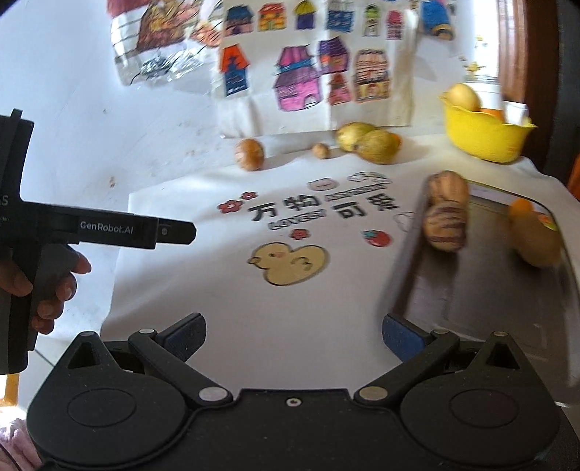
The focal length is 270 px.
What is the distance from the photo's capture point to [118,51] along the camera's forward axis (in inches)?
10.70

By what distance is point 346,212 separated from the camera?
0.31 m

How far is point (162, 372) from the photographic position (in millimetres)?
60

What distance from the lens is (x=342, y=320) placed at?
0.641 ft

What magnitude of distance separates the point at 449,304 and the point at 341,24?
0.44 metres

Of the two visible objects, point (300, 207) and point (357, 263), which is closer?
point (357, 263)

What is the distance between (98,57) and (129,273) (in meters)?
0.33

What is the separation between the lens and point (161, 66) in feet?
1.03

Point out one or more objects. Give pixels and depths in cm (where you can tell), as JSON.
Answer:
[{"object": "metal tray", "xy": [485, 290], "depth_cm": 19.7}, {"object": "small orange", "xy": [521, 208], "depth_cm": 24.6}, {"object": "sticker", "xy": [547, 222]}]

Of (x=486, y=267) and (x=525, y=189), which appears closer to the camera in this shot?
(x=486, y=267)

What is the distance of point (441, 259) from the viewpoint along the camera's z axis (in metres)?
0.23

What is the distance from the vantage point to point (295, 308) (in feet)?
0.68

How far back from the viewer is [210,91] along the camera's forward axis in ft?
1.20

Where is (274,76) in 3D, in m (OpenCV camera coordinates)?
(-0.025, -0.249, 0.377)

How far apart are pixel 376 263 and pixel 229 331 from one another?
139 millimetres

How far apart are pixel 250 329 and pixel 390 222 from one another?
18.7 centimetres

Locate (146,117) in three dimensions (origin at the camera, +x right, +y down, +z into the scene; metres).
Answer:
(-0.220, -0.184, 0.354)
